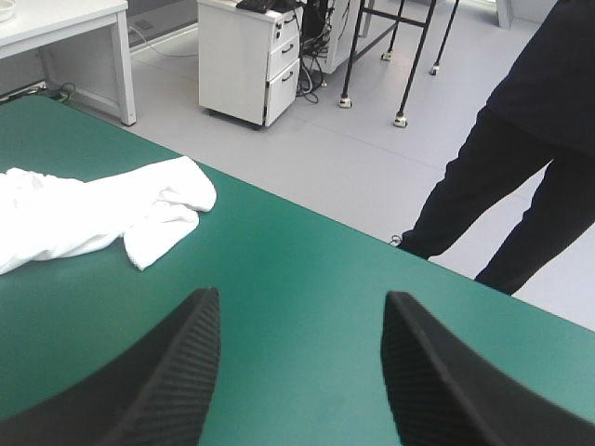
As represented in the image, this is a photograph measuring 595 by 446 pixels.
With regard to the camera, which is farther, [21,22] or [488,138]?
[21,22]

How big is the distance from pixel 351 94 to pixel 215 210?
241.5 centimetres

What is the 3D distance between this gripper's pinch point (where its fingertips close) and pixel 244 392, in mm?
389

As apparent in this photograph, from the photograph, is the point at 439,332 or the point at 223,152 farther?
the point at 223,152

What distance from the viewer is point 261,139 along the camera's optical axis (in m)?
2.358

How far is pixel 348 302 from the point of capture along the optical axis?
582mm

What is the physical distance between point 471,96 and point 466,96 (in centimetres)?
4.6

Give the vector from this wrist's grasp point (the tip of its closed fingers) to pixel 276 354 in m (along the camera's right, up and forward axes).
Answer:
(-0.024, -0.138, 0.389)

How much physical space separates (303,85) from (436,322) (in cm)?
291.4

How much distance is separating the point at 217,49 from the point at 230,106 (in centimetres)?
29.3

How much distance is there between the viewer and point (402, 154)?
8.012ft

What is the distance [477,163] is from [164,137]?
153.4cm

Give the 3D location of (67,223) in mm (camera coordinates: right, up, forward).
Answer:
(-283, -27, 573)

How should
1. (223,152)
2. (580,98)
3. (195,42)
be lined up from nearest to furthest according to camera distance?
(580,98) → (223,152) → (195,42)

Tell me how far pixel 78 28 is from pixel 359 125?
58.61 inches

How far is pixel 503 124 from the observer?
3.682 feet

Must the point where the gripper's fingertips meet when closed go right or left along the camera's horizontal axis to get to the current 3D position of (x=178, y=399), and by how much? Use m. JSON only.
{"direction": "left", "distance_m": 0.023}

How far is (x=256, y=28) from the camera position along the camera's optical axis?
2067mm

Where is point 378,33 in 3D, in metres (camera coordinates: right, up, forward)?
(0.611, 1.249, 3.435)

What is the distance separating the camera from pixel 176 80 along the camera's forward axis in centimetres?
274.2

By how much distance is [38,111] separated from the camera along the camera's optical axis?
838mm

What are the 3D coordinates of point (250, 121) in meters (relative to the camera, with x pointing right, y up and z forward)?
(-0.239, 0.418, 2.385)

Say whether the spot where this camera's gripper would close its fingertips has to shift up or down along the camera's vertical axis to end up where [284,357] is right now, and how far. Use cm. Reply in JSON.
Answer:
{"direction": "down", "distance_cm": 14.0}

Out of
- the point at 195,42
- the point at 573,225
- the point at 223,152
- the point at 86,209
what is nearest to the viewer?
the point at 86,209

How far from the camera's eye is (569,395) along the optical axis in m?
0.511

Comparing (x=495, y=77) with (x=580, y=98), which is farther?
(x=495, y=77)

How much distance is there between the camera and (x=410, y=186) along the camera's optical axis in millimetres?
2217
